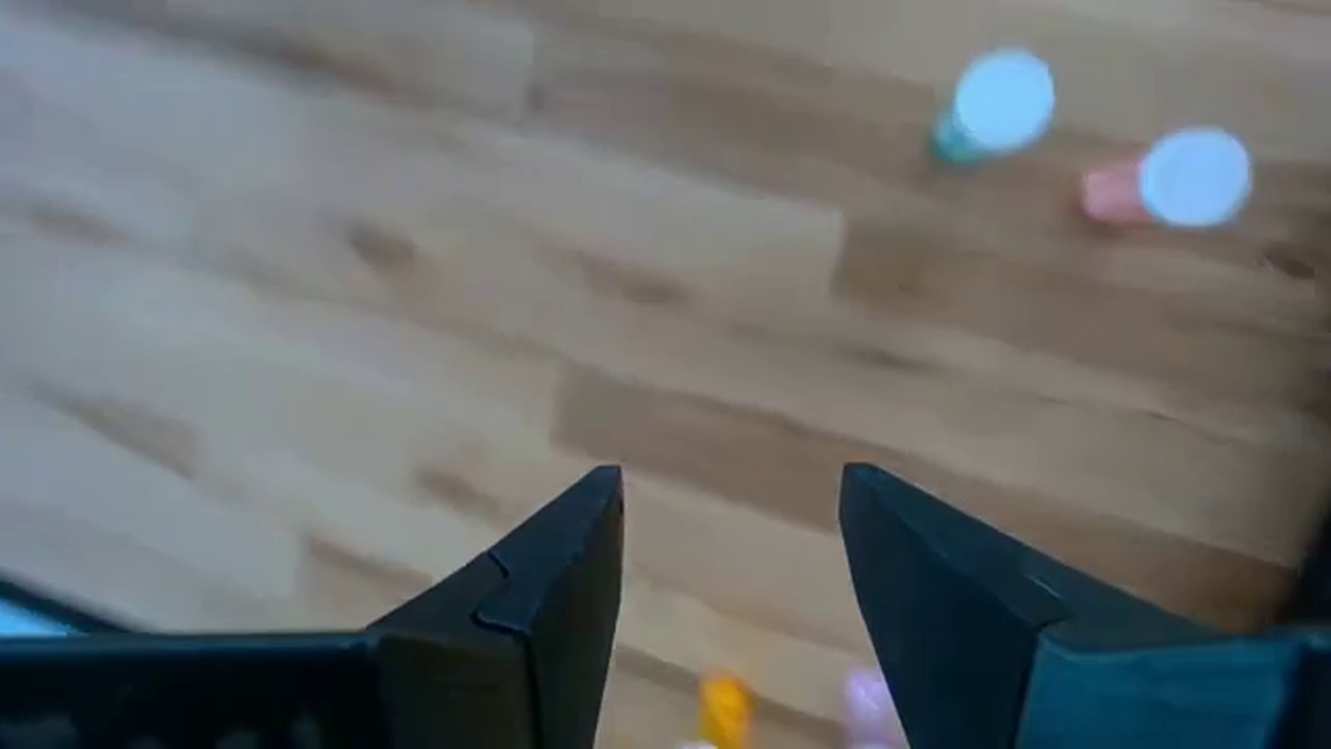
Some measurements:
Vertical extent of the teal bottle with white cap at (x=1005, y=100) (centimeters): 6.3
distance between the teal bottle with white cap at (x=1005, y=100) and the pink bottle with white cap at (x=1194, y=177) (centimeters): 5.8
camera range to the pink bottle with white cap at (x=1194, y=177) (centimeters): 19.2
